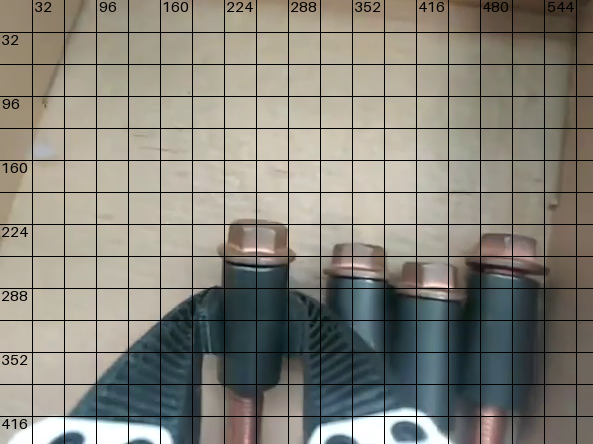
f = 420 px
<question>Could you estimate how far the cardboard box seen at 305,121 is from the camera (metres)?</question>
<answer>0.152 meters</answer>
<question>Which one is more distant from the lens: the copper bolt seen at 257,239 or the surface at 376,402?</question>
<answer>the copper bolt seen at 257,239</answer>
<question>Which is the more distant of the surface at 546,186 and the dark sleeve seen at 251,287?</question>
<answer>the surface at 546,186</answer>
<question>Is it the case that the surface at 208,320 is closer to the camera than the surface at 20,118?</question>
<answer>yes</answer>
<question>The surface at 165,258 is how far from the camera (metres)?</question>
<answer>0.150 meters</answer>
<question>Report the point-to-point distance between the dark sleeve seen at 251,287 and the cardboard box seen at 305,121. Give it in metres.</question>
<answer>0.070 meters</answer>
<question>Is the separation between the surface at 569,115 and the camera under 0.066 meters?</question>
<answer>no</answer>
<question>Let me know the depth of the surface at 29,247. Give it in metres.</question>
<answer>0.157 meters</answer>
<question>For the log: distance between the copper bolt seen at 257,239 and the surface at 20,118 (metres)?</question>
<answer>0.112 meters</answer>
